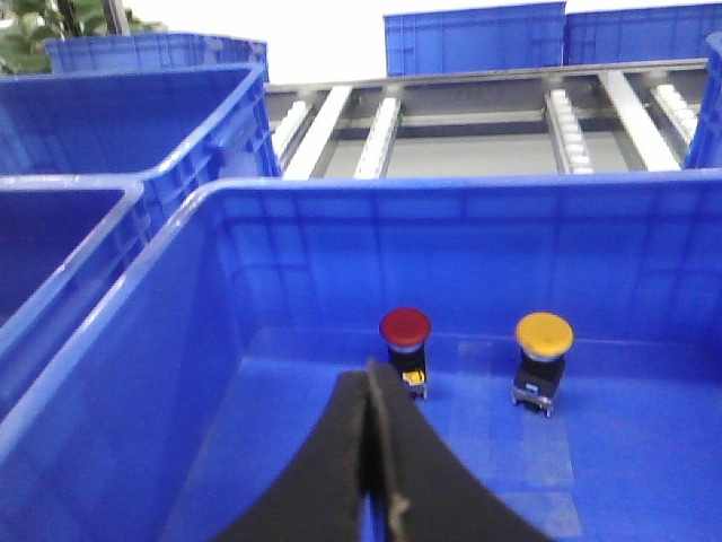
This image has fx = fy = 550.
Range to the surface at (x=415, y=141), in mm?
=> 1067
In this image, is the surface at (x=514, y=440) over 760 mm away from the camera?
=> No.
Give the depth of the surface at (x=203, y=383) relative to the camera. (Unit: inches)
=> 17.4
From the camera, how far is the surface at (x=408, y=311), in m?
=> 0.433
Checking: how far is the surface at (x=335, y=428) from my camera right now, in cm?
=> 8.8
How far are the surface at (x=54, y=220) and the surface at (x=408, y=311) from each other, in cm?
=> 33.2
